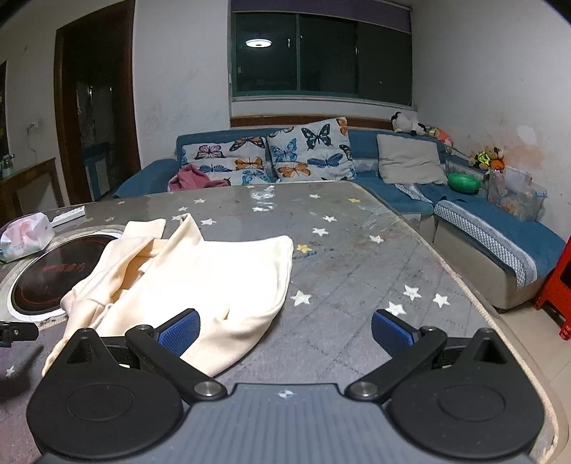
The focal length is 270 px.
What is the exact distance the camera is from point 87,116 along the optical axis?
242.3 cm

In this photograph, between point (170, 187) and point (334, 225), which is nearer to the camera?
point (334, 225)

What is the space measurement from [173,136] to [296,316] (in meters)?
2.061

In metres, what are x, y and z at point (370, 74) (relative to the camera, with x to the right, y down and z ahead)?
(0.947, -1.928, 2.388)

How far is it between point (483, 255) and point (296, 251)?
4.088ft

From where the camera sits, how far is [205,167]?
1.670m

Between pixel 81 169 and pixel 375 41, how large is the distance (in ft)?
11.196

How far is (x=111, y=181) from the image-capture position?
2974 millimetres

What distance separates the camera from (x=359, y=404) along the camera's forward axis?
0.050 meters

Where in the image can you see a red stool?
(556, 285)

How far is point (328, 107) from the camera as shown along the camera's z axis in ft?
7.620

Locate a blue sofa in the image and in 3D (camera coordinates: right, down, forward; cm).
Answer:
(481, 217), at (112.4, -16.8, 121.6)

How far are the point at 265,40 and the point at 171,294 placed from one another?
111.87 inches

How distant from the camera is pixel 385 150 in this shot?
1912 mm

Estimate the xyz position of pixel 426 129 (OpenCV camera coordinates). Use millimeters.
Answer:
(1306, -1093, 2038)

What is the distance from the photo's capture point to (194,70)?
63.94 inches

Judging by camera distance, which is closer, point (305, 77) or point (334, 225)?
point (334, 225)

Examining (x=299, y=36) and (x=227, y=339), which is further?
(x=299, y=36)

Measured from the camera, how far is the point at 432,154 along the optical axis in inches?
75.51
